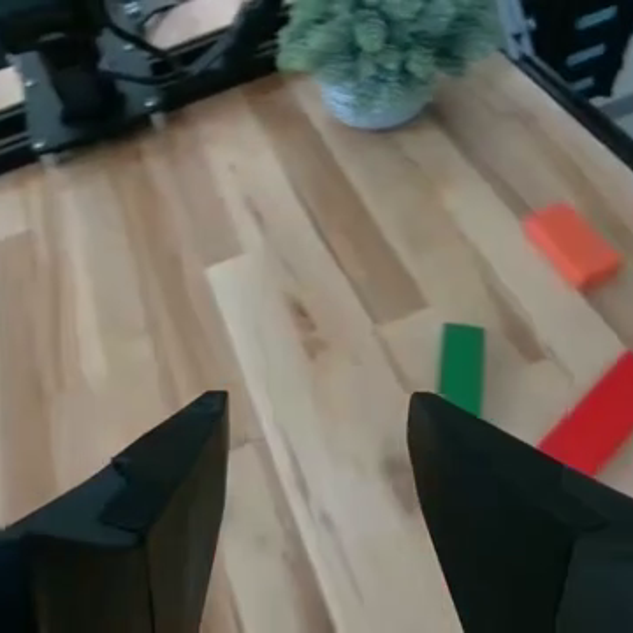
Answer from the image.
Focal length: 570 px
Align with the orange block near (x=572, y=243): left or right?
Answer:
Right.
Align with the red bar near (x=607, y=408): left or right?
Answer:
Right.
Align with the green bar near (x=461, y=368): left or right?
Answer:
Right.
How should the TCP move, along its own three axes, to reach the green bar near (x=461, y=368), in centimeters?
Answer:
Right 9.6 centimeters, then down 8.2 centimeters, then forward 20.5 centimeters.
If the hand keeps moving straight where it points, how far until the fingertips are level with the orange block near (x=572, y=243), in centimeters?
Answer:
About 26.3 centimeters.
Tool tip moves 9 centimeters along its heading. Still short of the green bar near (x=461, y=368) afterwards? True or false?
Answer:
True.
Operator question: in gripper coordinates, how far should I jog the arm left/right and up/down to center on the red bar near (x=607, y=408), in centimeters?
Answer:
Right 16.7 centimeters, then down 9.2 centimeters.
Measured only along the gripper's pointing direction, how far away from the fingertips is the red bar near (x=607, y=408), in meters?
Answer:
About 0.173 meters.
